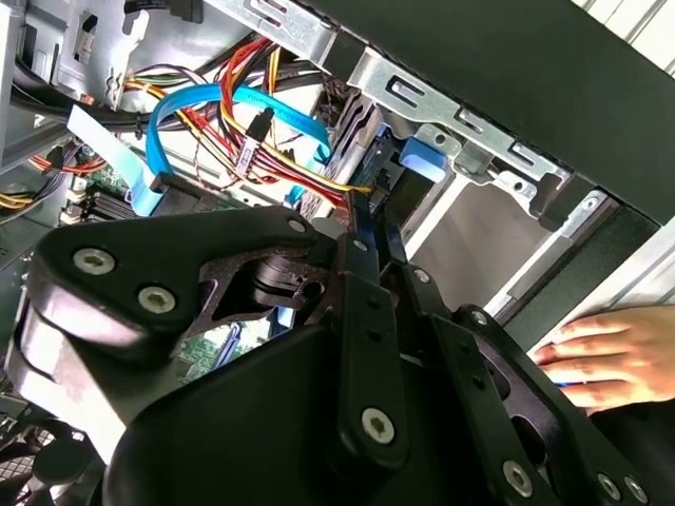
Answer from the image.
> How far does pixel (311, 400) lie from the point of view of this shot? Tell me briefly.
Along the camera's viewing axis, pixel (311, 400) is 7.3 cm out.
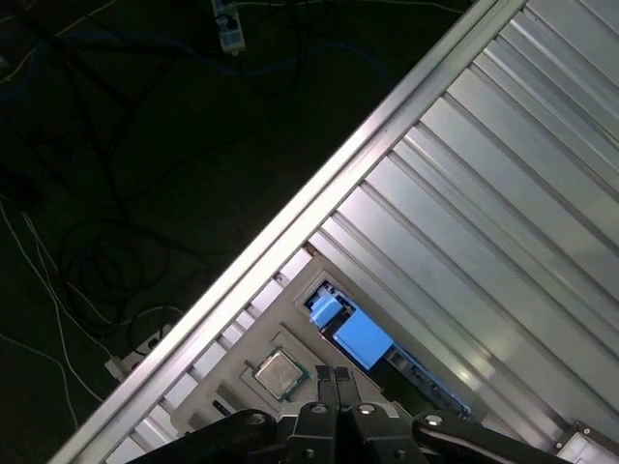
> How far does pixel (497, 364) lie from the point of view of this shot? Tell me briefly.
Along the camera's viewing axis, pixel (497, 364) is 36.0 cm out.
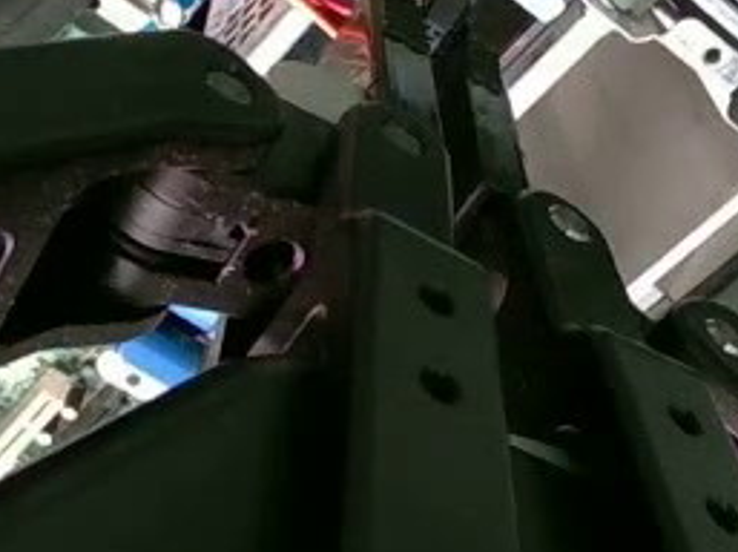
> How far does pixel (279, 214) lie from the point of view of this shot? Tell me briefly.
Along the camera's viewing axis, pixel (279, 214) is 11.8 cm out.
